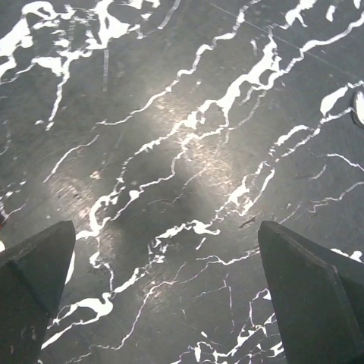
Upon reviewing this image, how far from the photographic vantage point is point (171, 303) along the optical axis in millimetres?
257

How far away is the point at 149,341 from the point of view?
0.26m

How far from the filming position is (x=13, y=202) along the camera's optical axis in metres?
0.24

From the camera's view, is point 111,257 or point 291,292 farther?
point 111,257

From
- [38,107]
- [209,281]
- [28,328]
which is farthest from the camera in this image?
[209,281]

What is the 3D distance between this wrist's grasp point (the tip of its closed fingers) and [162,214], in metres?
0.10

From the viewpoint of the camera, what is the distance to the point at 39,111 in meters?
0.24

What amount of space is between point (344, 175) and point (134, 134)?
6.53 inches

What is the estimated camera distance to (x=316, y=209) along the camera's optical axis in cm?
26.1

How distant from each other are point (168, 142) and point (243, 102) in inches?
2.52

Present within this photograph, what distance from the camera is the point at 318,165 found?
258 mm

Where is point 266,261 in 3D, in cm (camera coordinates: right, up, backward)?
(3.5, -3.3, -14.0)

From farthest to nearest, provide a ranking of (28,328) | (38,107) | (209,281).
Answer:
(209,281), (38,107), (28,328)

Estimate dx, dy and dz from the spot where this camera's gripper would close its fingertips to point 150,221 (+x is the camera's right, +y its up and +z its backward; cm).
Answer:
(-1.7, -0.9, -10.2)

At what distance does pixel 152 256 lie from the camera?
0.25m

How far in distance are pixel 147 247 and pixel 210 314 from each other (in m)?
0.07

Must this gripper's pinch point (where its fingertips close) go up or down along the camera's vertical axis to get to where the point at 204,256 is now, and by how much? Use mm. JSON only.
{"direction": "down", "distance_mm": 37}

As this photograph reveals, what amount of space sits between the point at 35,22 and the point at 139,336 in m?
0.25

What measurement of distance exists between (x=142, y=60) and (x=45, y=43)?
7.1 centimetres

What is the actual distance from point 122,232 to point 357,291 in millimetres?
195

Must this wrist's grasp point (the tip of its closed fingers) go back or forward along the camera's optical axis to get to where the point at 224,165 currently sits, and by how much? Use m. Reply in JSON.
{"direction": "forward", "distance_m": 0.103}

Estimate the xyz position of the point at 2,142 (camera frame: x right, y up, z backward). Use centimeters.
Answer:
(-13.2, 2.9, -23.7)

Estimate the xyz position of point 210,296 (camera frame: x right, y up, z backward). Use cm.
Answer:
(2.2, -9.1, -25.9)

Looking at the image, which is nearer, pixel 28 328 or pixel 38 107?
pixel 28 328

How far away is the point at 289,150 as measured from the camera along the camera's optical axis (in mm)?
255

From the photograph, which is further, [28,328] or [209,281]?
[209,281]

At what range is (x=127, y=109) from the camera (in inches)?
9.56
